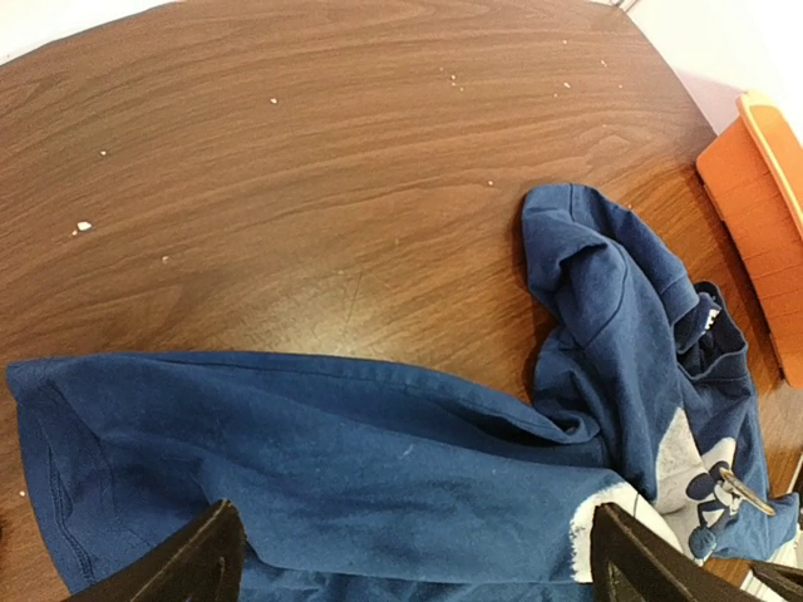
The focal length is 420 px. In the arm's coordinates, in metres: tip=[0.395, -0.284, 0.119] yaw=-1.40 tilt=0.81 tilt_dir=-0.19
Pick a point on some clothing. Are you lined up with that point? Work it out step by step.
Clothing: pixel (380, 482)
Going straight down, the gripper lands at: (345, 493)
Error right in the picture ≈ 0.017 m
Error up in the picture ≈ 0.005 m
Picture right, in the arm's axes = (cos(yaw), sin(yaw)) = (cos(-1.40), sin(-1.40)) = (0.170, -0.985)
Picture up, in the arm's axes = (-sin(yaw), cos(yaw)) = (0.985, 0.170)
Move = error right · picture right + error up · picture up = 0.017 · (0.170, -0.985) + 0.005 · (0.985, 0.170) = (0.008, -0.016) m
New position = tip + move = (0.395, -0.284) + (0.008, -0.016) = (0.403, -0.300) m
Distance to move = √(0.008² + (-0.016)²) = 0.018 m
Lined up (within 0.02 m)? 0.018 < 0.02, so yes
